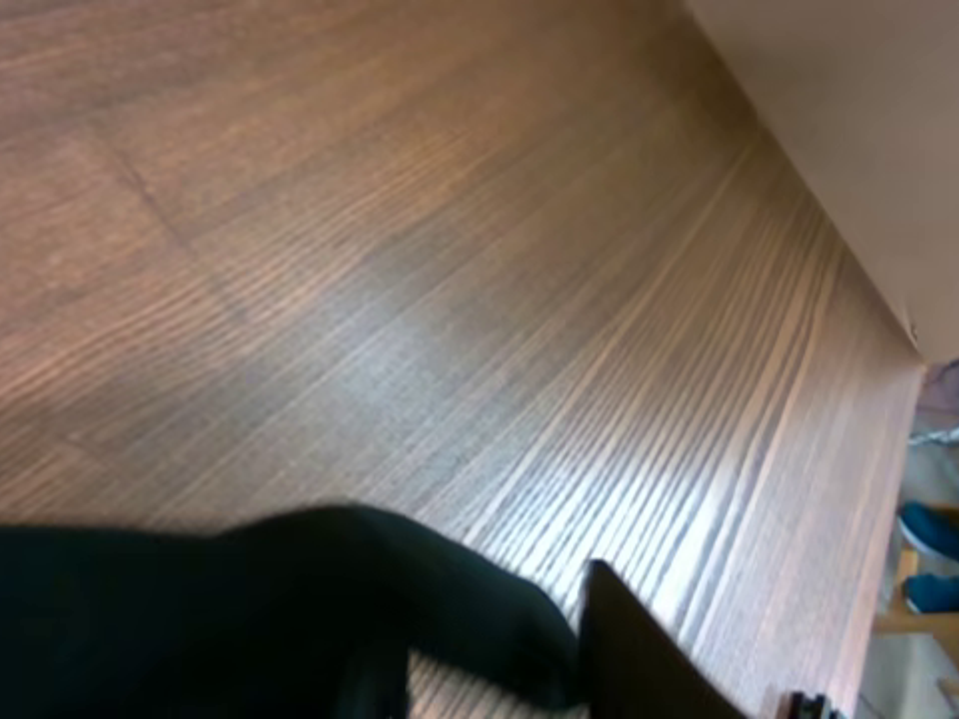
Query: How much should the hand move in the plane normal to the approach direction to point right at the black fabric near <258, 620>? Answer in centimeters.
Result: The gripper should go 7.9 cm left and 9.6 cm down.
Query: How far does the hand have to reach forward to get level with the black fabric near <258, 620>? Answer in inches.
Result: 3.2 in in the pointing direction.
